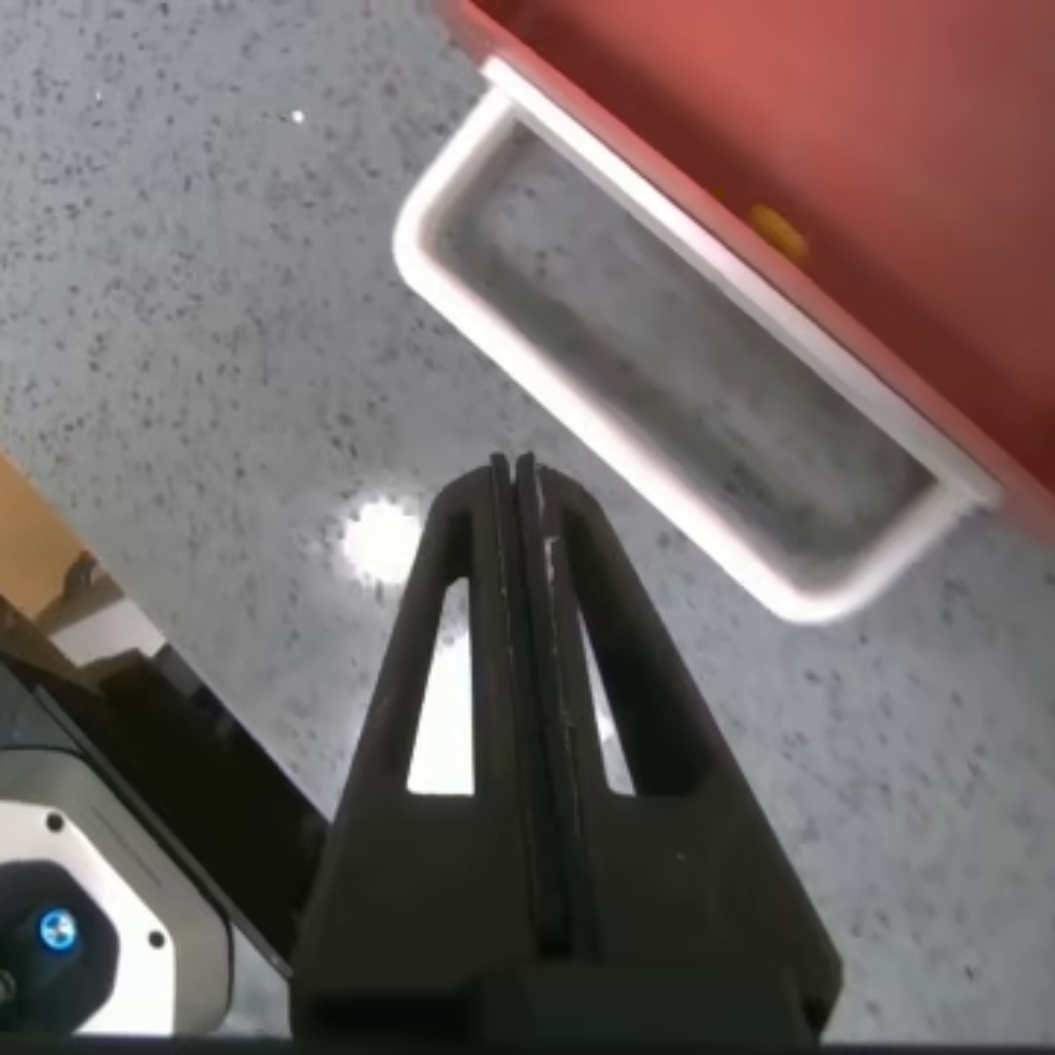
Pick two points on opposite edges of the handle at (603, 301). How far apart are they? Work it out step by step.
True span: about 15.0 cm
Edge pixels: (437, 156), (907, 567)
Span in pixels = sqrt((907 - 437)^2 + (567 - 156)^2) = 624 px
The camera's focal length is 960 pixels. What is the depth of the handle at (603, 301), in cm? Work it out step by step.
Distance = focal length * true span / span in pixels = 960 * 15.0 / 624 = 23.1 cm
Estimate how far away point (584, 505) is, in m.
0.115
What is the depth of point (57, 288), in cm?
30.7
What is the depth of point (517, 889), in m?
0.070
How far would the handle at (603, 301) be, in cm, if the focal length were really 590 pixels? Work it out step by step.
Distance = focal length * true span / span in pixels = 590 * 15.0 / 624 = 14.2 cm
